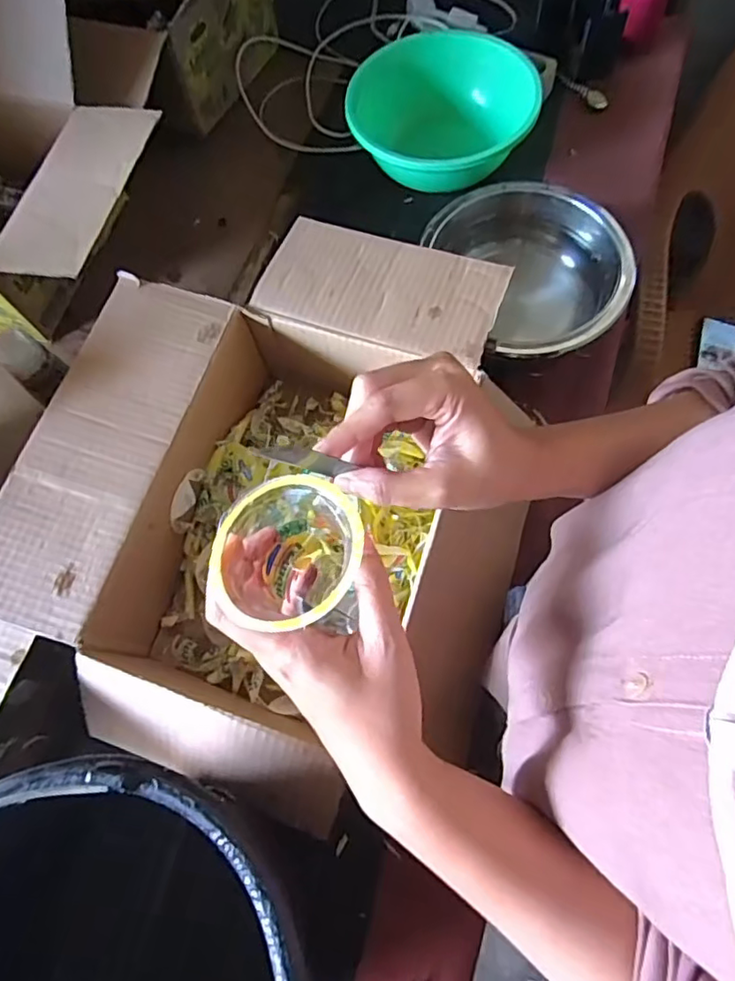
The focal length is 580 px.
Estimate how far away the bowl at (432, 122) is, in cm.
73.6
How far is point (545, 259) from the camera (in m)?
0.618
